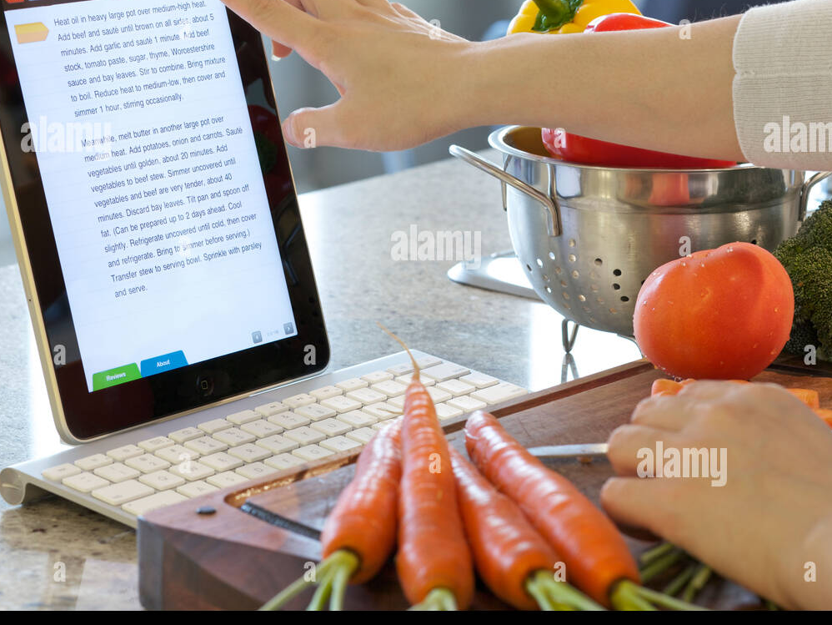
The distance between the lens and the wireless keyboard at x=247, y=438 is 87.2 cm.
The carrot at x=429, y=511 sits 72.2 cm from the camera.
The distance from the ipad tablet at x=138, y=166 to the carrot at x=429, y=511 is 27.9 cm.
